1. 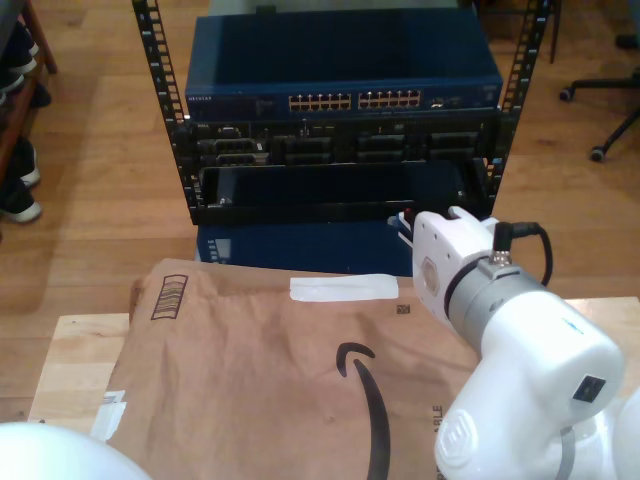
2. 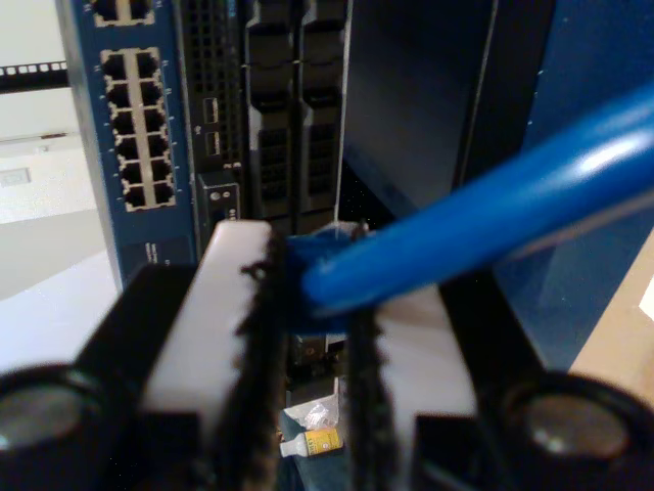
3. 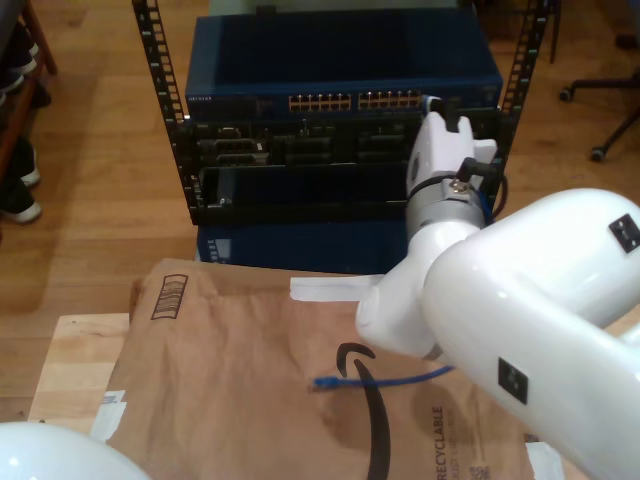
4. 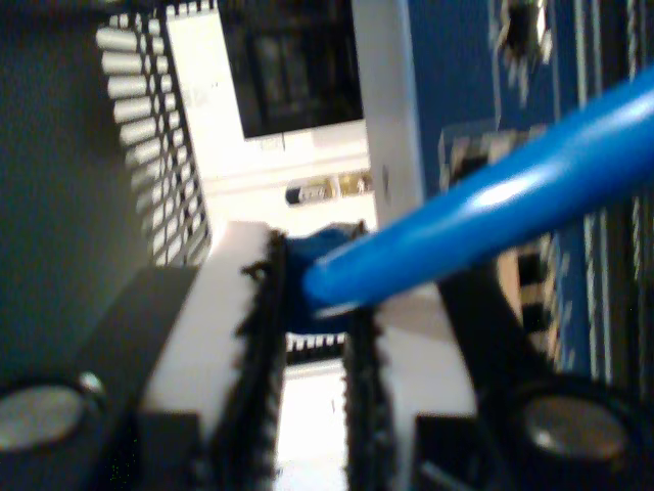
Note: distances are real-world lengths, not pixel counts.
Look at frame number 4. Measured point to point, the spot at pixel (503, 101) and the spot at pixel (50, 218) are 230 millimetres apart.
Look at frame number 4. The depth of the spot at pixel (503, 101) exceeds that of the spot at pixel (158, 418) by 111 millimetres.
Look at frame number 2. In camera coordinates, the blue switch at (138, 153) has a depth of 329 millimetres.
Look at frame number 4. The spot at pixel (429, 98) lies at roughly 174 millimetres from the camera.
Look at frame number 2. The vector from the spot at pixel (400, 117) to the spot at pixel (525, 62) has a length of 164 millimetres.
